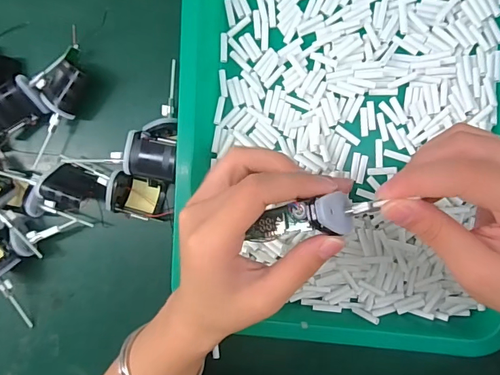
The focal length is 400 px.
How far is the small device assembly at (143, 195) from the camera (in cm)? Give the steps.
Edges: (106, 196), (172, 210)
Real span ≈ 5.7 cm
Span in the image = √((172 − 106)² + (210 − 196)²) = 67 px
Depth = focal length × real span / span in the image = 400 × 5.7 / 67 = 34.0 cm
